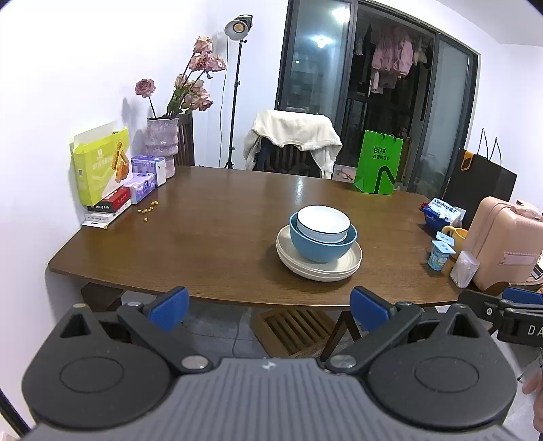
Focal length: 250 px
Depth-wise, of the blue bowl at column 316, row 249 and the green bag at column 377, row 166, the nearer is the blue bowl.
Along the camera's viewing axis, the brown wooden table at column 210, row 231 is 0.6 m out.
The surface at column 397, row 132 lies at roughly 3.9 m from the camera.
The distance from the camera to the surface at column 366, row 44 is 2.8 m.
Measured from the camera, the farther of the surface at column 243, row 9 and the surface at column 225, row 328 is the surface at column 243, row 9.
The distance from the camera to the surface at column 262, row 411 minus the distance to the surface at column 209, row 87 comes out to -1.8 m.
